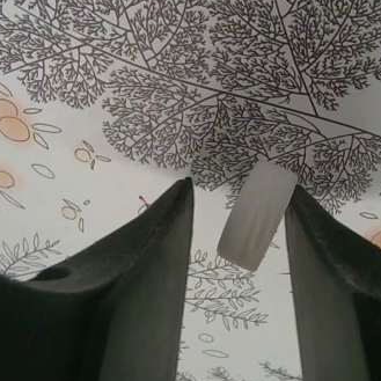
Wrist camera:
Question: fingers to the small white cap near 256,215 how far
Use cm.
Answer: ~1.9 cm

